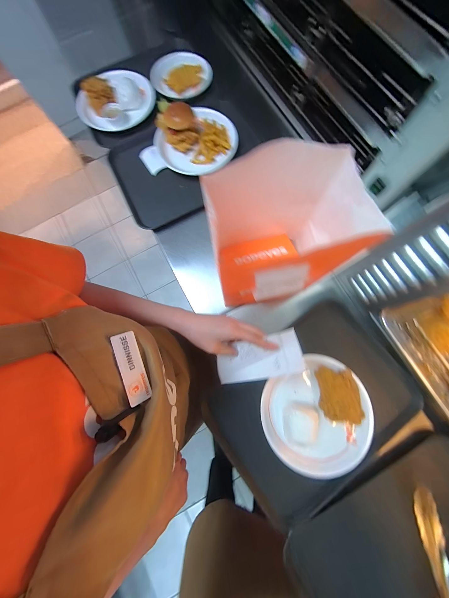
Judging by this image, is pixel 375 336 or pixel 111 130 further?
pixel 111 130

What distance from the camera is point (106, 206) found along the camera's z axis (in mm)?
1476

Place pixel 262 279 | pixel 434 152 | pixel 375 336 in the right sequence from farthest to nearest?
pixel 375 336 > pixel 434 152 > pixel 262 279

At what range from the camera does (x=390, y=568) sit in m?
0.44

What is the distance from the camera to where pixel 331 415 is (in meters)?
0.42

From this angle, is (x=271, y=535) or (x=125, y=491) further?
(x=271, y=535)

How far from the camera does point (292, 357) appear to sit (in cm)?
34.1

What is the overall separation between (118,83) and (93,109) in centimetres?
11.5

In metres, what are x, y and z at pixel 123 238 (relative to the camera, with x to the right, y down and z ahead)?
(-0.725, -0.435, 1.500)

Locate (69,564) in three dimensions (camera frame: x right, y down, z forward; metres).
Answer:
(-0.102, 0.175, 0.138)

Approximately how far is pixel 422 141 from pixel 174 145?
0.56 m

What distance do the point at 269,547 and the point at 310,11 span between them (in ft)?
4.12

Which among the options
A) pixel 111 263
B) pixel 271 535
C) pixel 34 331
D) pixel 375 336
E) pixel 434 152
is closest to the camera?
pixel 34 331

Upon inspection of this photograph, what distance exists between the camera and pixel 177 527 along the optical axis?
114.8 cm

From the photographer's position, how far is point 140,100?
24.37 inches

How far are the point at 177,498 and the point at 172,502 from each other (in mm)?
12

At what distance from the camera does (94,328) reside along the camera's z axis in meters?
0.21

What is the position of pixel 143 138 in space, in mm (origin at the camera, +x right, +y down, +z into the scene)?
(-231, -460, 600)

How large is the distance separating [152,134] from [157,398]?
2.348 ft

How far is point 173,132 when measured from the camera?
1.868ft

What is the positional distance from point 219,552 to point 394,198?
39.39 inches

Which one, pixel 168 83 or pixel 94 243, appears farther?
pixel 94 243

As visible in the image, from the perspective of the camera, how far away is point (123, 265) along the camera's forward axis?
4.809 ft
